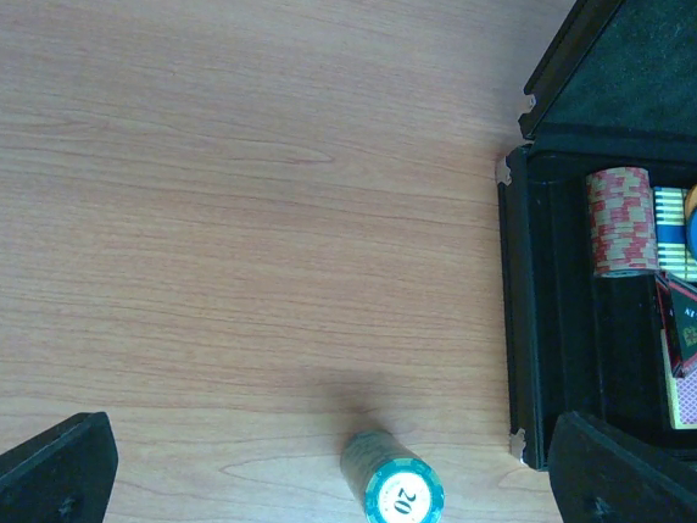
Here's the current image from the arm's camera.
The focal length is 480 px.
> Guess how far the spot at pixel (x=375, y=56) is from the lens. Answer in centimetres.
34.9 cm.
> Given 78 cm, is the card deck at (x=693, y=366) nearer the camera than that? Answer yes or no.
yes
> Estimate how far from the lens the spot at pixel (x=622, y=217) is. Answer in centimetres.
Maybe 31.1 cm.
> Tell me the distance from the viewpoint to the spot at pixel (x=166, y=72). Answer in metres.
Maybe 0.315 m.
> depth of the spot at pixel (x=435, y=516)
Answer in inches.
9.0 in from the camera.
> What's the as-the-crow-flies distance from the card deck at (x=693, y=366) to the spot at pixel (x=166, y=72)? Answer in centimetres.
I'd say 39.7 cm.
